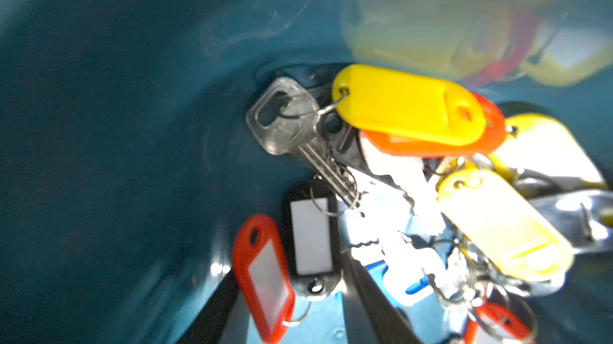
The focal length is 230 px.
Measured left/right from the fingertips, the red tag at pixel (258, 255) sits 11mm left.
